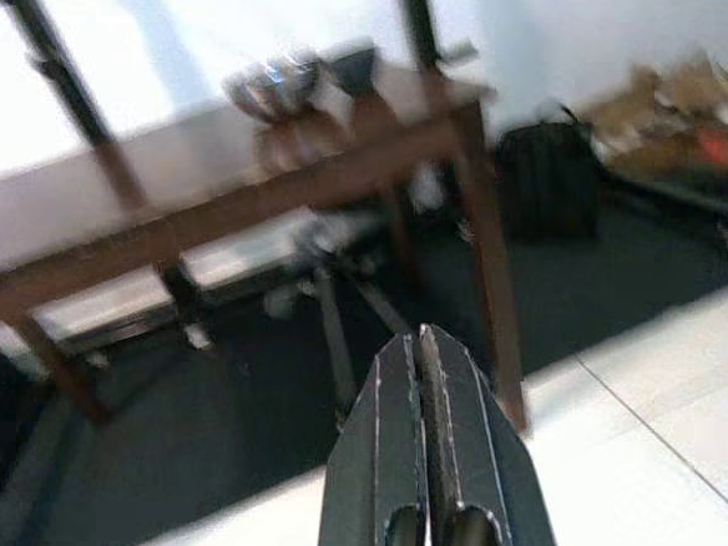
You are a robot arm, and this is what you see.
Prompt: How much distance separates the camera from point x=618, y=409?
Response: Seen from the camera, point x=618, y=409 lies at a depth of 93.7 cm.

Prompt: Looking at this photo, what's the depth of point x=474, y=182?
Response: The z-distance from the camera to point x=474, y=182 is 68.7 cm.

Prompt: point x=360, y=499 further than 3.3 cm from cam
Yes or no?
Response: Yes

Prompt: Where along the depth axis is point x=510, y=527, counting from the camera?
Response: Point x=510, y=527 has a depth from the camera of 6.3 cm.

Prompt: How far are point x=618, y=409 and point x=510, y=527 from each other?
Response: The estimated distance from point x=510, y=527 to point x=618, y=409 is 101.5 cm.

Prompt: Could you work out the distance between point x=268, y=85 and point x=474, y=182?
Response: The distance of point x=268, y=85 from point x=474, y=182 is about 34.5 cm.

